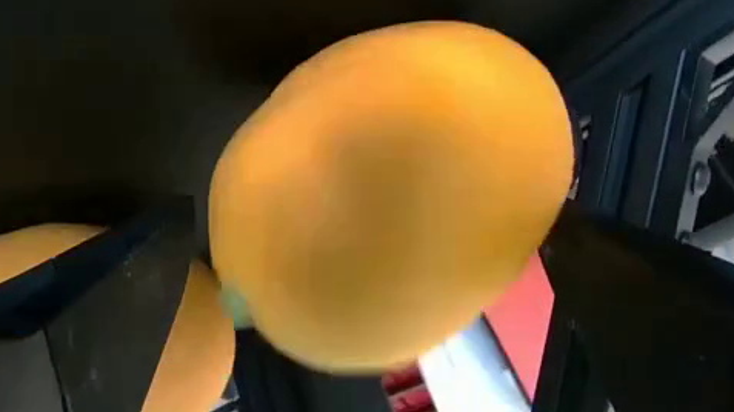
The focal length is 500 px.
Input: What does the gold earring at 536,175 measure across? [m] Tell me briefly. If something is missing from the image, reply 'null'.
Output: null
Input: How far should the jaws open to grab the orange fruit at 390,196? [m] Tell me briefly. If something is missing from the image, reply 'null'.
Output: To fit around the orange fruit at 390,196, the fingers should spread 0.073 m.
